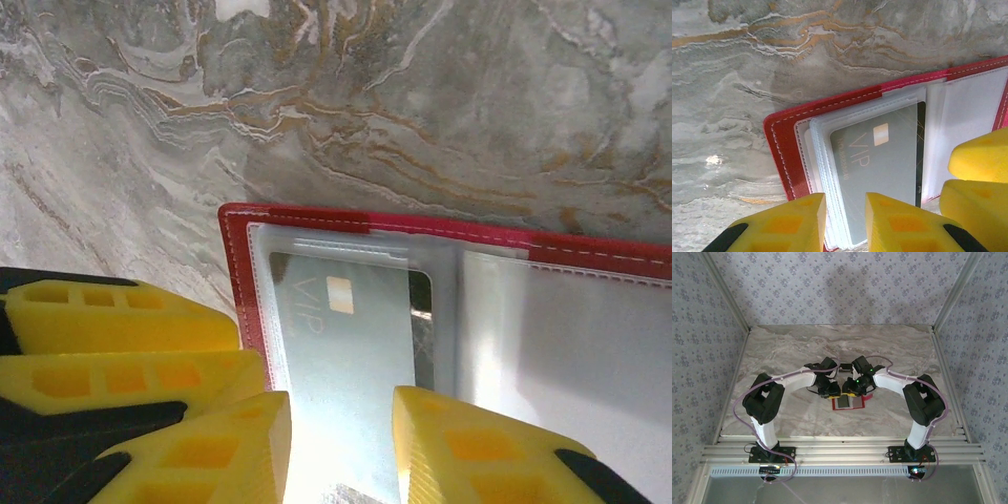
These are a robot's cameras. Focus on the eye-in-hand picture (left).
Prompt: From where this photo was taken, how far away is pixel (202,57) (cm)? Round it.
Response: Depth: 13 cm.

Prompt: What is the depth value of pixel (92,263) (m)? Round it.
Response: I'd estimate 0.23 m.

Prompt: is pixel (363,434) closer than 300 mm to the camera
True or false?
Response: True.

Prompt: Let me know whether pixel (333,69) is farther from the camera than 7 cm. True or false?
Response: True.

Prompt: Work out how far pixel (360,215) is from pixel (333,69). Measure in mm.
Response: Around 40 mm.

